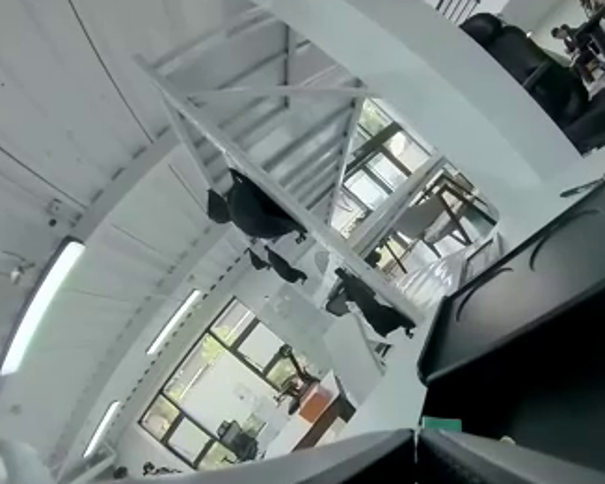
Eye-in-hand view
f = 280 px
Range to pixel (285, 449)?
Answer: Somewhere near 120.7 cm.
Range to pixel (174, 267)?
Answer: Somewhere near 403.8 cm.
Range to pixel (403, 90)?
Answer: Somewhere near 74.3 cm.
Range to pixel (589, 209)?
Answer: Somewhere near 16.4 cm.
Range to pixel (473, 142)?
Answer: Somewhere near 65.5 cm.
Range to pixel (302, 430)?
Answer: Somewhere near 120.3 cm.
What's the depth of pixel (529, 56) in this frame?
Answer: Somewhere near 93.0 cm.
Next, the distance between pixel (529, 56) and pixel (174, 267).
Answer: 429.0 cm or so.
